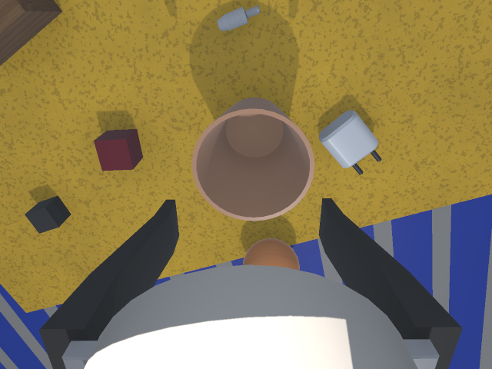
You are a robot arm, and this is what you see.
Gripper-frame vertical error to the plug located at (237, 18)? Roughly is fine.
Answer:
10 cm up.
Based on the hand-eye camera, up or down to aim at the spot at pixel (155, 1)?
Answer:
Up.
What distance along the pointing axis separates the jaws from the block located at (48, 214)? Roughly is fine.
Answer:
13 cm.
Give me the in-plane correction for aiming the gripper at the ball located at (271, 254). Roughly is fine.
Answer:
2 cm to the right, then 10 cm down.
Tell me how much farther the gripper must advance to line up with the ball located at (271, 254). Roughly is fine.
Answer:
11 cm.
